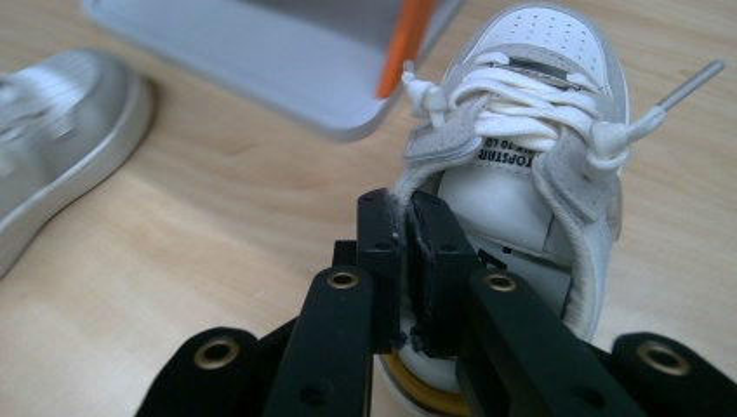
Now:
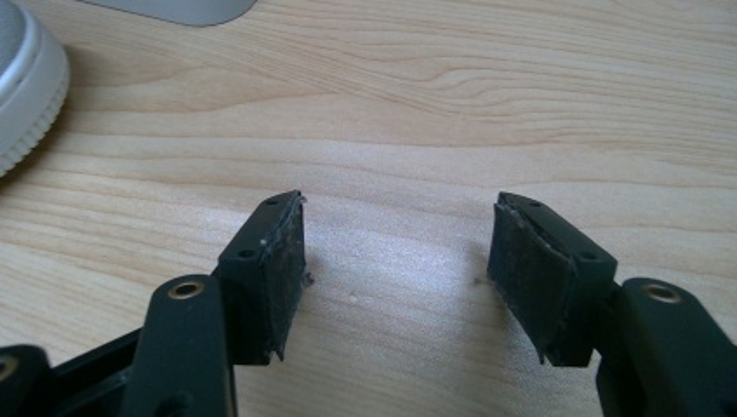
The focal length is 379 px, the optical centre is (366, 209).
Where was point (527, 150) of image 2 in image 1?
hidden
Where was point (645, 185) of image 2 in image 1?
hidden
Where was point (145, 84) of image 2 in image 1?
[300, 191]
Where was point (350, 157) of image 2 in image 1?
hidden
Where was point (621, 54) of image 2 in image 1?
[669, 221]
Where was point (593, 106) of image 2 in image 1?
[631, 269]
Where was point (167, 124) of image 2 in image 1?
[315, 229]
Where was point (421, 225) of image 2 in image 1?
hidden
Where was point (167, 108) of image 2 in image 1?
[315, 216]
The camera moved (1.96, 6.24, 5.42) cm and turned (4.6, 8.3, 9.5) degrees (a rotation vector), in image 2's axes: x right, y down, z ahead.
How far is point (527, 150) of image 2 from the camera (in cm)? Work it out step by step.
Same point in image 1: hidden, so can't triangulate
Estimated depth ≈ 12.8 cm
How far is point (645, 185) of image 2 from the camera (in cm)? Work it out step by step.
Same point in image 1: hidden, so can't triangulate
Estimated depth ≈ 12.2 cm
